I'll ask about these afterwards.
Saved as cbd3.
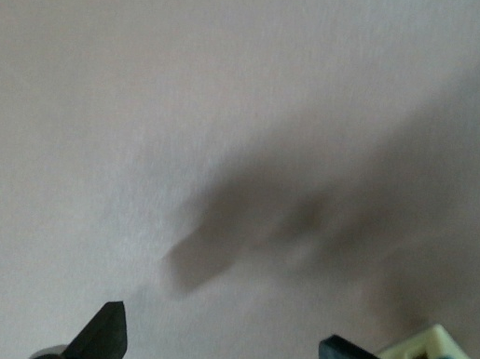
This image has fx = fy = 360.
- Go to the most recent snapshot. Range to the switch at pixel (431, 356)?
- 12.6 centimeters
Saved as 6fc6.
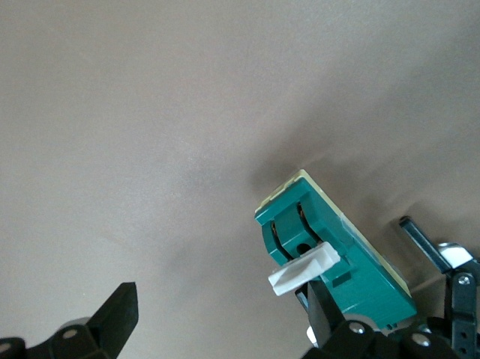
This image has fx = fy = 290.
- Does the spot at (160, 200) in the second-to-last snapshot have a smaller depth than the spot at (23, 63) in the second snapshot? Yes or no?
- yes
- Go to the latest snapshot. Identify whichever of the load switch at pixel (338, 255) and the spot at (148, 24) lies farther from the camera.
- the spot at (148, 24)
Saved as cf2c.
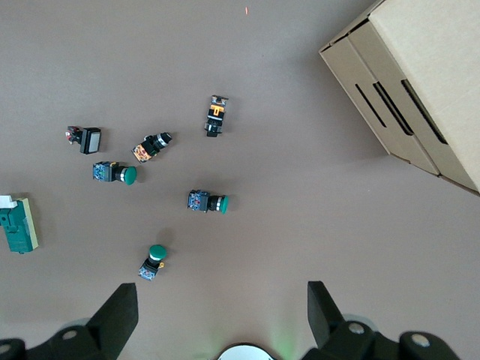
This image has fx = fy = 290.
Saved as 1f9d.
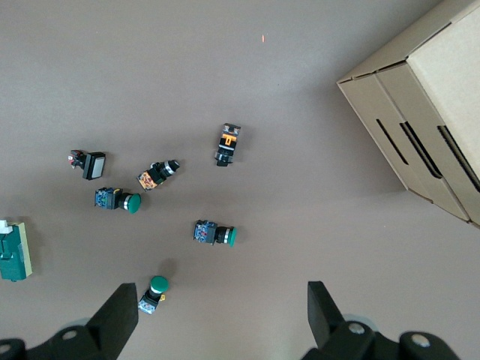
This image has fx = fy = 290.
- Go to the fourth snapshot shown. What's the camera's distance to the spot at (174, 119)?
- 53.2 centimeters
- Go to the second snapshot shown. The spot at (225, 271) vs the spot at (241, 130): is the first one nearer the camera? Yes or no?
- no
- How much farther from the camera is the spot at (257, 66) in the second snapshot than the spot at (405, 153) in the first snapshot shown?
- 6.9 centimeters
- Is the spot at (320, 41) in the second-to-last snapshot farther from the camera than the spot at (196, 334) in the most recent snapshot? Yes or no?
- no
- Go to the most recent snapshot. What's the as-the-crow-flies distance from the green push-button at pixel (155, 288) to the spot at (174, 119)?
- 33.9 centimeters
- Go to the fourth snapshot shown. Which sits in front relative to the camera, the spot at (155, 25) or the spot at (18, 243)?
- the spot at (155, 25)
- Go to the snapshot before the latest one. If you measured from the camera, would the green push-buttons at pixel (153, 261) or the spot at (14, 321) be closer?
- the green push-buttons at pixel (153, 261)
